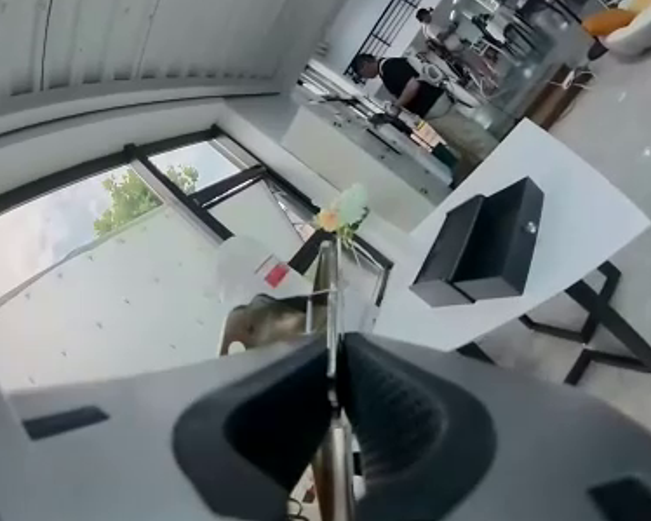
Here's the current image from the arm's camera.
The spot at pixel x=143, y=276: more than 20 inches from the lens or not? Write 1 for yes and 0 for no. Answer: 1
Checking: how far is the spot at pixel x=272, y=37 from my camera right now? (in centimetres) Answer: 225.9 centimetres
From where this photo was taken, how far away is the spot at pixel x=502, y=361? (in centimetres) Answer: 114.3 centimetres
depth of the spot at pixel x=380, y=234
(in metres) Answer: 0.823 metres
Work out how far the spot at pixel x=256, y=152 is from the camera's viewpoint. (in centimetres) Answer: 225.5 centimetres
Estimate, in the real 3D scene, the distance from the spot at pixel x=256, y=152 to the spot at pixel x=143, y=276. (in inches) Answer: 58.7 inches
